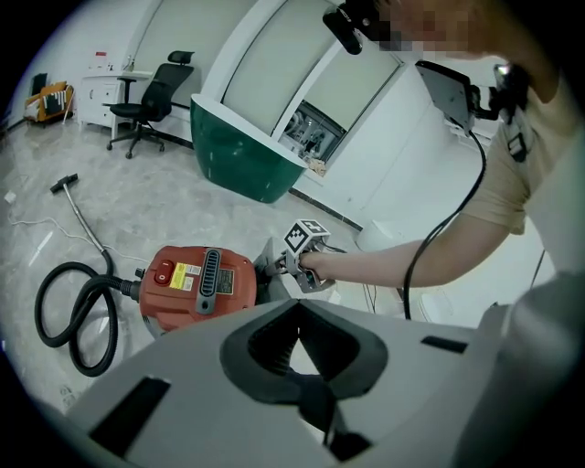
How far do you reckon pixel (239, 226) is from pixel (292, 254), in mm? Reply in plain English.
The straight-line distance between pixel (239, 226) and pixel (292, 254) is 825 millimetres.

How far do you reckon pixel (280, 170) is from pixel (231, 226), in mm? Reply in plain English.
The straight-line distance between pixel (280, 170) and pixel (231, 226) is 607 millimetres.

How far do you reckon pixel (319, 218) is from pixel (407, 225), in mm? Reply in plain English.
The straight-line distance between pixel (319, 218) and pixel (407, 225) is 1470 millimetres.

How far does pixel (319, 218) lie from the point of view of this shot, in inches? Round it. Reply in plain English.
Pixel (319, 218) is at a depth of 74 inches.

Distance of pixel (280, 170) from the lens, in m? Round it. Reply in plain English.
The distance between the lens and pixel (280, 170) is 1.11 metres.

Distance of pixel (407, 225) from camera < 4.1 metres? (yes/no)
yes

